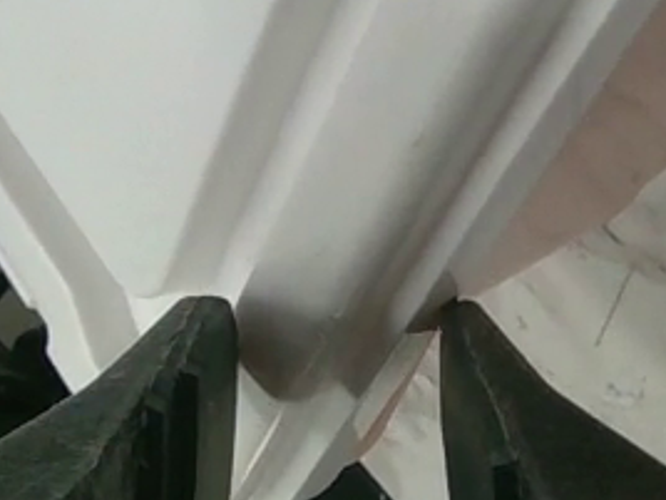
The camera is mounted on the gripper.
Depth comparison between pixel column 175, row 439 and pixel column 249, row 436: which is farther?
The farther one is pixel column 249, row 436.
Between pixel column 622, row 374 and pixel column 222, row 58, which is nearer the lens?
Pixel column 222, row 58.
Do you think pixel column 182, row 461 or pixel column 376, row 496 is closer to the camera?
Pixel column 182, row 461.
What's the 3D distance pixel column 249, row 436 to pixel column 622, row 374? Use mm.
~178 mm
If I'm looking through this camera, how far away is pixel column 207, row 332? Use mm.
Its depth is about 130 mm.
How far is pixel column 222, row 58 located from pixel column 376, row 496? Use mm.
I'd say 288 mm.
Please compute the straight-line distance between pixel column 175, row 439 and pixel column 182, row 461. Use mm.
It's about 5 mm.
